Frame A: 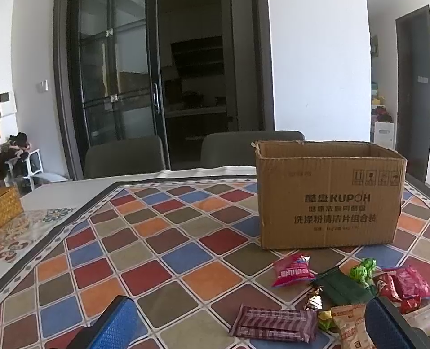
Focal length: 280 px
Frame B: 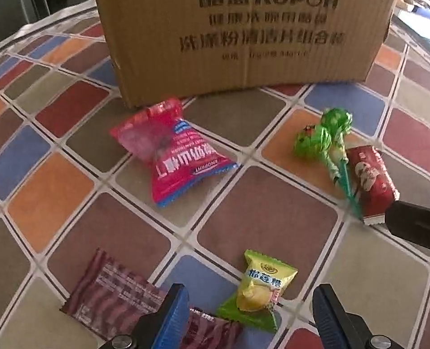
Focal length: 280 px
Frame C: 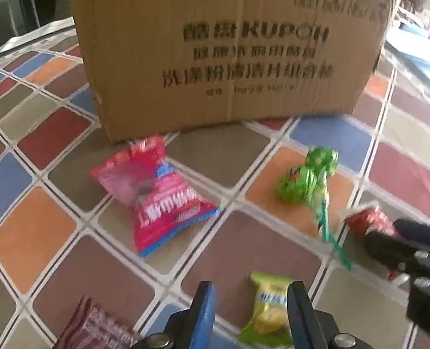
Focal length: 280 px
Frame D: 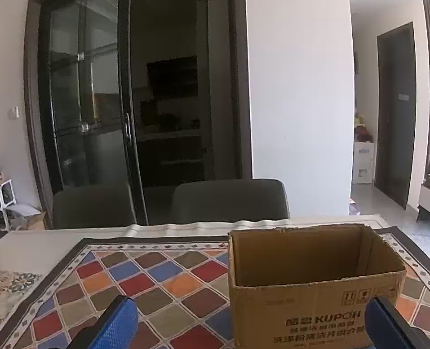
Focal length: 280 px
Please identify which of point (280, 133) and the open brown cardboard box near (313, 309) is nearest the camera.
The open brown cardboard box near (313, 309).
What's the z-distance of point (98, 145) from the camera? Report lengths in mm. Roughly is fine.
Approximately 1763 millimetres.
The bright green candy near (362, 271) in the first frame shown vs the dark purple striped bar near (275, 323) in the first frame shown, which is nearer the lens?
The dark purple striped bar.
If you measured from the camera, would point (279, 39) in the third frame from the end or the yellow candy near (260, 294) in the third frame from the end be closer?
The yellow candy near (260, 294) in the third frame from the end.
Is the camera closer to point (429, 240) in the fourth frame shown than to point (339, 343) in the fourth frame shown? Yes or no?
No.
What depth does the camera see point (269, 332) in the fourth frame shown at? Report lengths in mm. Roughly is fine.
Approximately 303 millimetres.
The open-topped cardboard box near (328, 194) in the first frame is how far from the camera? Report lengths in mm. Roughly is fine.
Approximately 371 millimetres.
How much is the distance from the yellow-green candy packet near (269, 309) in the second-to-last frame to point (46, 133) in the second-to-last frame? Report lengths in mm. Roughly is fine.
Approximately 254 millimetres.
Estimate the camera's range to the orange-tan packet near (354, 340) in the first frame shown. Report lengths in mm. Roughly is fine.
Approximately 201 millimetres.
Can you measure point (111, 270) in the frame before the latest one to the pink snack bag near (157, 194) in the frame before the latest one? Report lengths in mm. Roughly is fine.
Approximately 56 millimetres.
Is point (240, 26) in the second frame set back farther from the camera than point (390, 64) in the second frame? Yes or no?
No.
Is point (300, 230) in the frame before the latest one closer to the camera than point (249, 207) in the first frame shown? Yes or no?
Yes.
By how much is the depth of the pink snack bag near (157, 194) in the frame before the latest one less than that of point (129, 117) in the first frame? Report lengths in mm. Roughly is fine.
1727 millimetres.
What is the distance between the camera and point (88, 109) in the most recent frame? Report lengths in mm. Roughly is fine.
Approximately 1709 millimetres.
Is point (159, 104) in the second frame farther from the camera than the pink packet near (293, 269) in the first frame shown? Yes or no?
No.
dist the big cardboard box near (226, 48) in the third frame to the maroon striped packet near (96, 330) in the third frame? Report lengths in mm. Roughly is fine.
Approximately 188 millimetres.
